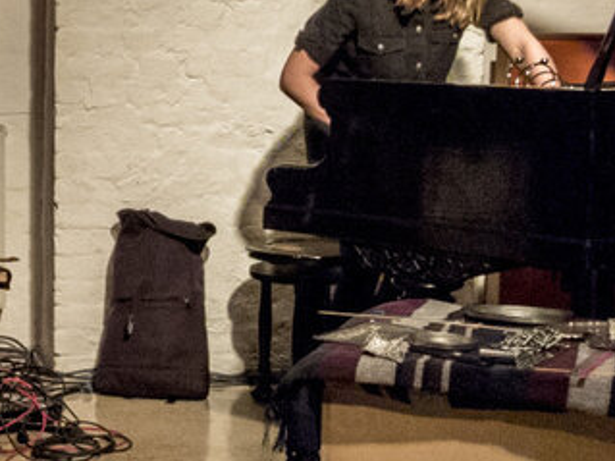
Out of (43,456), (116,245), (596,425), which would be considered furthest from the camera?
(116,245)

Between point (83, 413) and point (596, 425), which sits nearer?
point (596, 425)

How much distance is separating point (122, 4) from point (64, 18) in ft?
0.67

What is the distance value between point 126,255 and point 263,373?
1.95ft

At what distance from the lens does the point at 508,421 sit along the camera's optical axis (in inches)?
105

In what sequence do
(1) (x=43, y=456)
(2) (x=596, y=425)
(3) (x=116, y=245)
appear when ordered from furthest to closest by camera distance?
1. (3) (x=116, y=245)
2. (1) (x=43, y=456)
3. (2) (x=596, y=425)

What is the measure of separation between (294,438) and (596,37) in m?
2.78

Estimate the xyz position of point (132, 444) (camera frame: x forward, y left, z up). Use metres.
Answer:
(4.03, 0.51, -0.62)

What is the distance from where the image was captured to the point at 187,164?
482 centimetres

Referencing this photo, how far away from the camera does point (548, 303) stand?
17.5ft

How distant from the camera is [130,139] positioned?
4.75m

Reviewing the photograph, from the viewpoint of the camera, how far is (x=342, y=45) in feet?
13.9

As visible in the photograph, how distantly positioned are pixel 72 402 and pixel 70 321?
383mm

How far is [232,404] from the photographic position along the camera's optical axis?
4.58m

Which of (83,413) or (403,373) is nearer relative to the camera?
(403,373)

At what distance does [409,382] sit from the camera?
8.73 feet

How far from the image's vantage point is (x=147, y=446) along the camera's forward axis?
4.01m

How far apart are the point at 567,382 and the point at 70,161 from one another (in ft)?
8.23

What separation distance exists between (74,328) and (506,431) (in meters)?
2.40

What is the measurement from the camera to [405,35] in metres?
4.17

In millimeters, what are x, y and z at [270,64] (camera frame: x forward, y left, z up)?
(4847, 129, 575)

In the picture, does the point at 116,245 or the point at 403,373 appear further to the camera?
the point at 116,245

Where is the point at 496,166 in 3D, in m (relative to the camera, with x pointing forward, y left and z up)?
(2.84, -0.36, 0.13)
